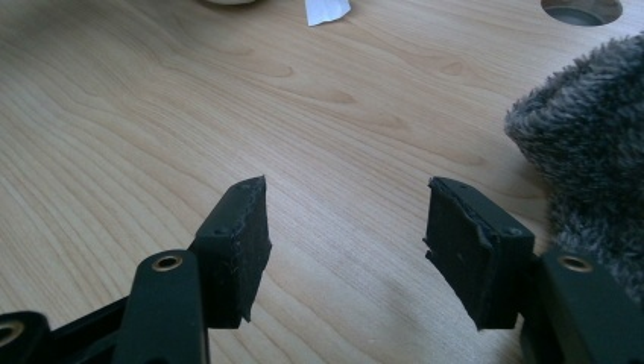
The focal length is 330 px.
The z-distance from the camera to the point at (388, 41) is 234 millimetres.
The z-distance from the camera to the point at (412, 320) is 138 millimetres.
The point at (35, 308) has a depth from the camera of 158 millimetres.
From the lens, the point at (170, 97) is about 226 millimetres away.
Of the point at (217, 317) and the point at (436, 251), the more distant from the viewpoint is the point at (436, 251).
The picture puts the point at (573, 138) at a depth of 123 millimetres.
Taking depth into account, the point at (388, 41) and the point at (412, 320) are 185 millimetres apart.
